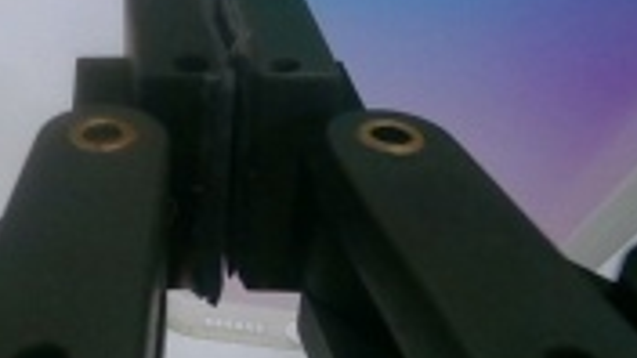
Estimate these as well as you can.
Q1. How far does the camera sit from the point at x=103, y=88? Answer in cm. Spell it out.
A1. Nine centimetres

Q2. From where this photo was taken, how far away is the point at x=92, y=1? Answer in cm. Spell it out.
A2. Thirty-three centimetres

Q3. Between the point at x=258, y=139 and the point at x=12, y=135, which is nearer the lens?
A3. The point at x=258, y=139

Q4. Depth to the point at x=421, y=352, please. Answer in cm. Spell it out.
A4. Seven centimetres

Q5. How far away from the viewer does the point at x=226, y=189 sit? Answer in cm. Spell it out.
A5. Nine centimetres

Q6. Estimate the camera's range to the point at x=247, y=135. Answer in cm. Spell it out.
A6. Nine centimetres

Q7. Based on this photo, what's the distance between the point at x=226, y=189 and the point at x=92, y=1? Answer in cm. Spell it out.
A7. Twenty-seven centimetres

